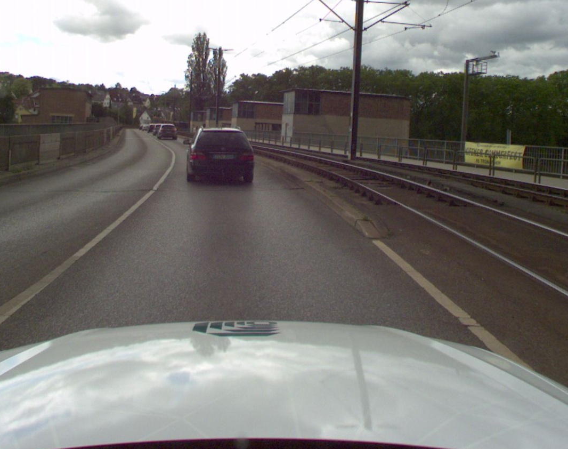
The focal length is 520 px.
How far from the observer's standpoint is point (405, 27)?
21014 mm

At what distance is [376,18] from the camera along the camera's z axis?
2082 centimetres

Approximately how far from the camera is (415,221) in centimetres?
822

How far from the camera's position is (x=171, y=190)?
11.5m

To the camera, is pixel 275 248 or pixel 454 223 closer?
pixel 275 248

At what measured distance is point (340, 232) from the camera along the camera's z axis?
766 cm

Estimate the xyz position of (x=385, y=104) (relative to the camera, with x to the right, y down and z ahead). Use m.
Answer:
(10.29, -12.44, 54.10)

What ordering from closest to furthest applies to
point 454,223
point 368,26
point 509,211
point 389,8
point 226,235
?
point 226,235, point 454,223, point 509,211, point 368,26, point 389,8

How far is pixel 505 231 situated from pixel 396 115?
49.2 m

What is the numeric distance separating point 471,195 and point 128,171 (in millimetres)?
9429

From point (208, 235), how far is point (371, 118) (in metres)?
49.0

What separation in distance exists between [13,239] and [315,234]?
4.10 metres

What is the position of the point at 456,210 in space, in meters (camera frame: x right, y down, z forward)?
(2.83, -0.28, 9.16)

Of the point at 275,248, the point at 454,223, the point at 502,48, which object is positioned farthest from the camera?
the point at 502,48

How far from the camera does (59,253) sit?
19.9 ft

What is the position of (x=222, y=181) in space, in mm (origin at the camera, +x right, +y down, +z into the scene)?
(-1652, -1104, 13377)

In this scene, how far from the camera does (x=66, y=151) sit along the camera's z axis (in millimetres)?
17853

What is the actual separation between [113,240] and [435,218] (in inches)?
189

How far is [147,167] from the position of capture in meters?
16.7

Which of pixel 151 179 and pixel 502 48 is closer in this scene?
pixel 151 179

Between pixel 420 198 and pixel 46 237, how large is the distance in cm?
771

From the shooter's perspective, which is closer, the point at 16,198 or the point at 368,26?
the point at 16,198

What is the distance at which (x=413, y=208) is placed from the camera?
9354 mm
